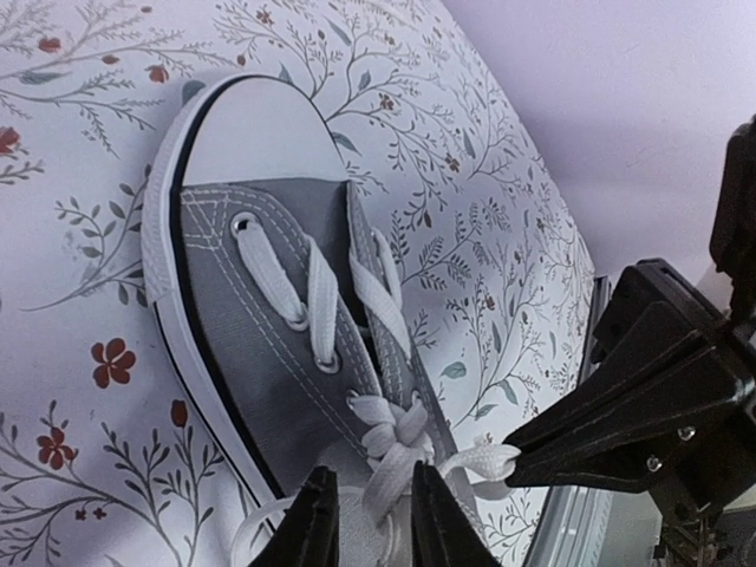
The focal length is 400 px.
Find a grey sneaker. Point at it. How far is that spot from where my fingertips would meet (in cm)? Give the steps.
Where the fingertips would meet: pixel (375, 481), depth ≈ 9.4 cm
Grey sneaker: pixel (274, 294), depth ≈ 11.9 cm
Forward = object depth - fingertip depth = 11.9 - 9.4 = 2.5 cm
Right of the fingertips ≈ -3.0 cm
Down from the fingertips ≈ -4.7 cm
Straight-line distance = √(forward² + right² + down²) = √(2.5² + (-3.0)² + (-4.7)²) = 6.1 cm
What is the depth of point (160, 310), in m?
0.117
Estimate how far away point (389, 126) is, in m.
0.265
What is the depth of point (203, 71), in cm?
17.0
